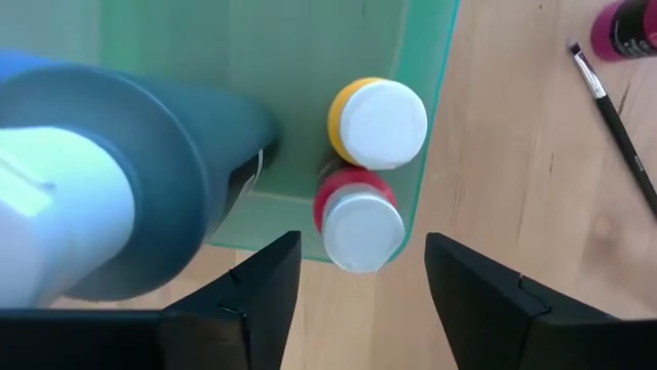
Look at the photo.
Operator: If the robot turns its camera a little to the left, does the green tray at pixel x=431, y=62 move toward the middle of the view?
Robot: No
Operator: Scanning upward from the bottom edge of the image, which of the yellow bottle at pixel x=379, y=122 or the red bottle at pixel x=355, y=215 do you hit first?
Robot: The red bottle
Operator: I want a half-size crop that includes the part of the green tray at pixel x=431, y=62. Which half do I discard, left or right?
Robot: Left
